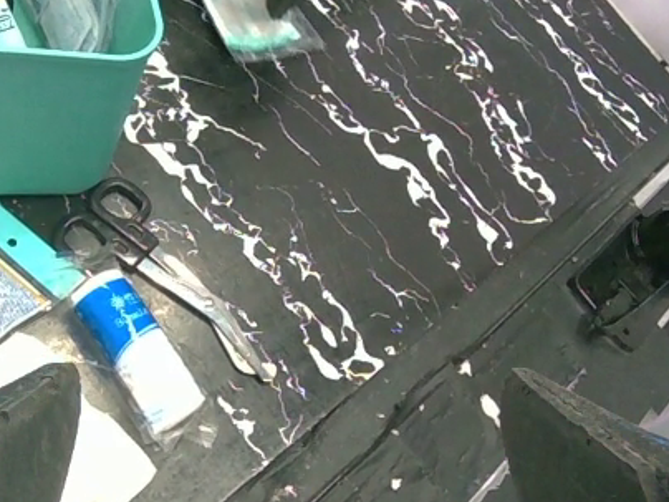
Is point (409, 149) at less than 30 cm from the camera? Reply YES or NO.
NO

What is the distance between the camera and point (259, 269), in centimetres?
43.1 cm

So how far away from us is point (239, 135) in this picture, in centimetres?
46.9 cm

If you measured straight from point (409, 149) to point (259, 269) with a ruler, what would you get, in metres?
0.166 m

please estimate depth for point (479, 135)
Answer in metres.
0.574 m

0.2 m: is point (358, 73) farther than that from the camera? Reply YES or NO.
YES

